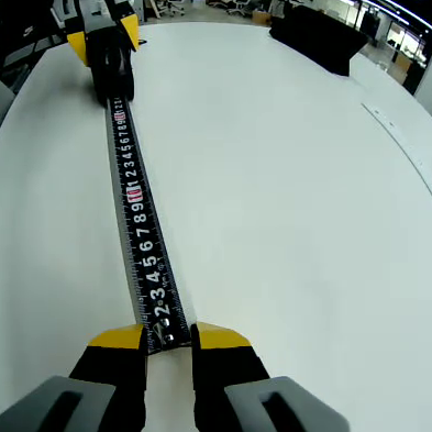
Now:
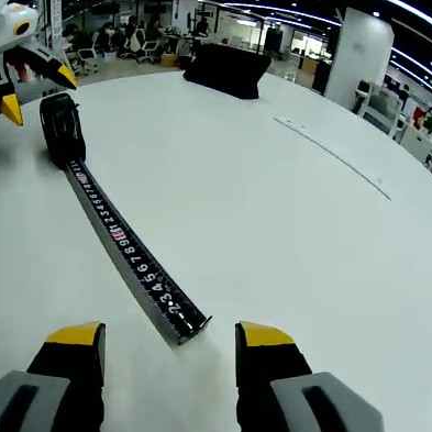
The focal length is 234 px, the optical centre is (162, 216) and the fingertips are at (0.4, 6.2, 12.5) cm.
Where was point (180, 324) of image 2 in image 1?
[159, 333]
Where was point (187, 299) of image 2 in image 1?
[179, 306]
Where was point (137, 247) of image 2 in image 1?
[150, 217]
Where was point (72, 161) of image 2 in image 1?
[116, 97]
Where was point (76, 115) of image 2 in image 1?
[126, 52]
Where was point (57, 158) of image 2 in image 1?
[100, 93]
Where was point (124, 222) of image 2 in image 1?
[146, 179]
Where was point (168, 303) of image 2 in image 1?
[158, 302]
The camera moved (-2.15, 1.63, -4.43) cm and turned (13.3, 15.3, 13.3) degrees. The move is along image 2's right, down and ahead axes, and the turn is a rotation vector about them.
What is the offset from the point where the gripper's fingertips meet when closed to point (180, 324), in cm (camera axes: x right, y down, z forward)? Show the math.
In image 1: (159, 333)
Lens distortion: significant, but it mostly cancels in the depth
Without the rotation = (159, 333) rotated by (-13.3, -15.3, -13.3) degrees = (129, 421)
Parallax in y = 421 - 324 = 97 px
Pixels from centre = 421 - 216 = 205 px
Depth = (focal length * move down - pixels from centre * move ahead) / parallax = (234 * 1.63 - 205 * (-4.43)) / 97 = (381.42 - (-908.15)) / 97 = 1289.57 / 97 = 13.3 cm
Right of the camera ~ 1.1 cm
Down from the camera ~ 6.7 cm
Offset = (right, down, depth) - fingertips = (1.1, 6.7, 13.3) - (0.4, 6.2, 12.5) = (0.7, 0.5, 0.8) cm
Is that point where the fingertips would close? maybe
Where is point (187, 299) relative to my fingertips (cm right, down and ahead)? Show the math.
In image 1: (179, 306)
Lens distortion: small
Without the rotation = (179, 306) rotated by (-13.3, -15.3, -13.3) degrees = (145, 376)
Parallax in y = 376 - 299 = 77 px
Pixels from centre = 376 - 216 = 160 px
Depth = (focal length * move down - pixels from centre * move ahead) / parallax = (234 * 1.63 - 160 * (-4.43)) / 77 = (381.42 - (-708.8)) / 77 = 1090.22 / 77 = 14.2 cm
Right of the camera ~ 1.6 cm
Down from the camera ~ 5.3 cm
Offset = (right, down, depth) - fingertips = (1.6, 5.3, 14.2) - (0.4, 6.2, 12.5) = (1.2, -0.9, 1.7) cm
Is that point where the fingertips would close? no
